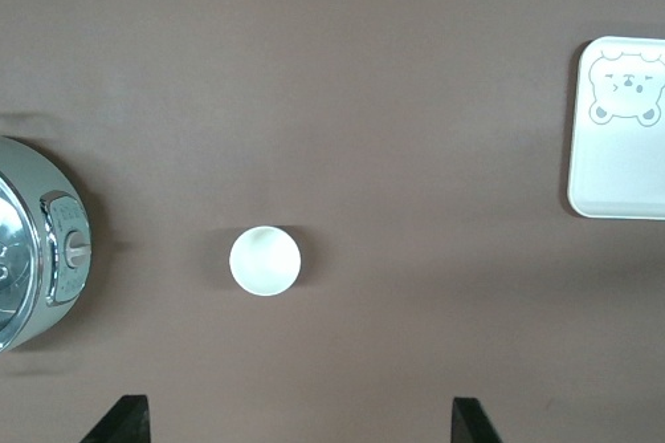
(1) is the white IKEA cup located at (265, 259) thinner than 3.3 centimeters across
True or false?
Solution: false
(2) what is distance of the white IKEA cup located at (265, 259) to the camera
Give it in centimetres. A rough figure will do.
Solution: 56 centimeters
